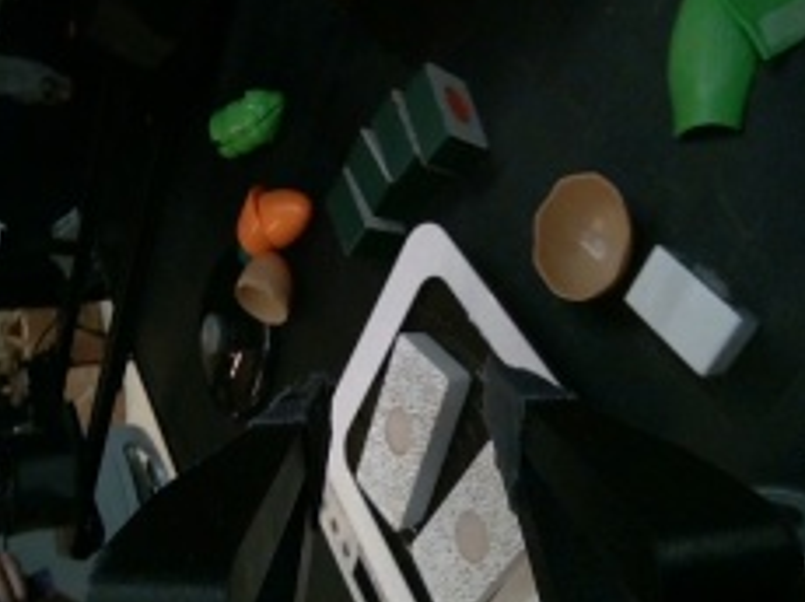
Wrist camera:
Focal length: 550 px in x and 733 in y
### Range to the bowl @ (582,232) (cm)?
25.9 centimeters.

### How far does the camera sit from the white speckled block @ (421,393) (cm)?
27.7 centimeters.

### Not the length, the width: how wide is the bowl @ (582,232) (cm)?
4.2 centimeters.

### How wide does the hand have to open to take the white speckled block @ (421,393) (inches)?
1.7 inches.

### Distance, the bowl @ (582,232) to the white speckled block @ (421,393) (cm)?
9.6 centimeters.

